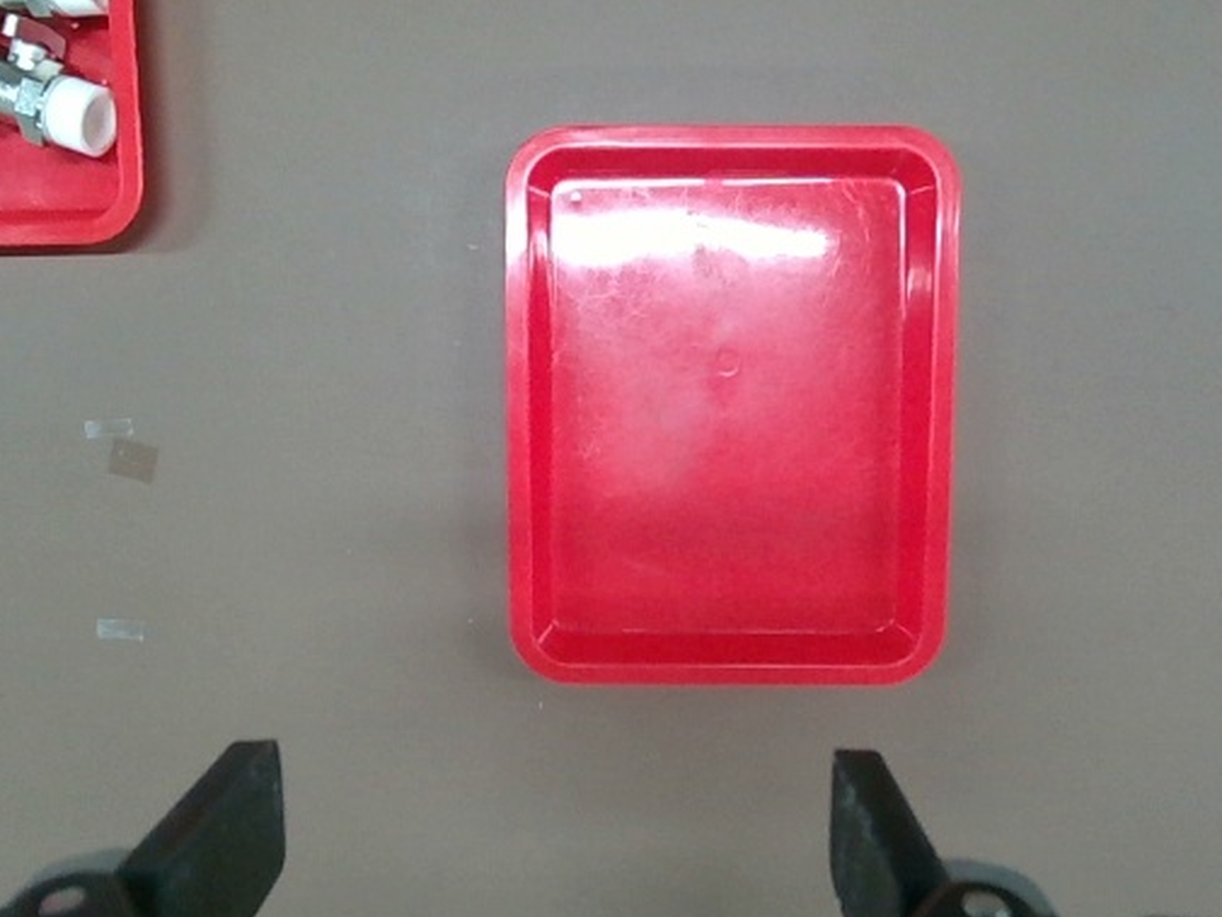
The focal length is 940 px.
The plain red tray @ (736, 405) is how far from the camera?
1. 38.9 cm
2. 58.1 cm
2. 58.1 cm
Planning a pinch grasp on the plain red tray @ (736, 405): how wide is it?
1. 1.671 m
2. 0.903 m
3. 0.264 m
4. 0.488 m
3. 0.264 m
